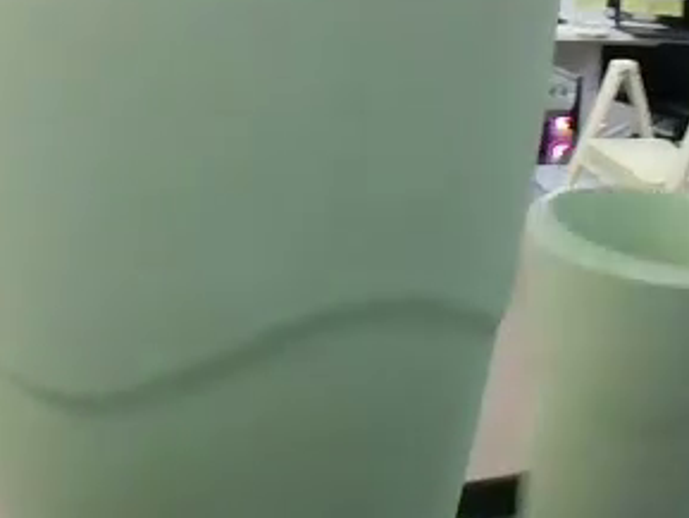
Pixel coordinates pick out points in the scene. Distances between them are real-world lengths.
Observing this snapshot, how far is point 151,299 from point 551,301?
0.705 ft

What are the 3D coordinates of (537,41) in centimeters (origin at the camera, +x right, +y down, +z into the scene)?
(1.7, -1.9, 7.2)

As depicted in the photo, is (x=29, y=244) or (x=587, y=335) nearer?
(x=29, y=244)

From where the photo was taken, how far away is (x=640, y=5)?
2206 millimetres

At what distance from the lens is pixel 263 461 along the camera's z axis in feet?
0.247

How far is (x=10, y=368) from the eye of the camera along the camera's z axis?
0.239ft

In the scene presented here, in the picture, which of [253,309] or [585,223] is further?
[585,223]

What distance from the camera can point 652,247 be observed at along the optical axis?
311 millimetres

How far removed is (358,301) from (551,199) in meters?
0.242

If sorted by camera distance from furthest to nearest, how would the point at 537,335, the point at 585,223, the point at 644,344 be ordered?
the point at 585,223
the point at 537,335
the point at 644,344

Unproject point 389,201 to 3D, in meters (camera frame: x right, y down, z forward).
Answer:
(0.004, -0.004, 0.068)

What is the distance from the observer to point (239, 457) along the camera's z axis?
0.245 ft

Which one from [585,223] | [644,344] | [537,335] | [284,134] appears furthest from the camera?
[585,223]

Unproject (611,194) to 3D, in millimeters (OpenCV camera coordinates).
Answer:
(99, -24, 309)

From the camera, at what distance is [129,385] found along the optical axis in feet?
0.231

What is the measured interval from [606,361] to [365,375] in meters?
0.197

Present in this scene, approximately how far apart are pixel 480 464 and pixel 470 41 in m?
0.380

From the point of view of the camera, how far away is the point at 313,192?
0.064 meters

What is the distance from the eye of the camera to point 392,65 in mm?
62

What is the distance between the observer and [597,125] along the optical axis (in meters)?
1.833

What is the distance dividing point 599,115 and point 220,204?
187.8cm

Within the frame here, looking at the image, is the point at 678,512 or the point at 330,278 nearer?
the point at 330,278
